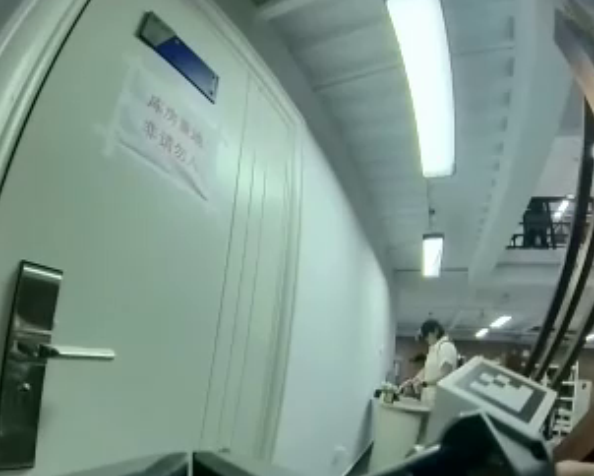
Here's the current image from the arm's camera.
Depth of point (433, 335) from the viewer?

287.7 centimetres.

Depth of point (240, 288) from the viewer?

81.6 centimetres.

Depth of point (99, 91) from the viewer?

46.8 centimetres.

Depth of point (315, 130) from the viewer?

166.1 centimetres.

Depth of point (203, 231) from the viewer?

69.6 centimetres.

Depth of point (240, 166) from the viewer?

88.7 centimetres.

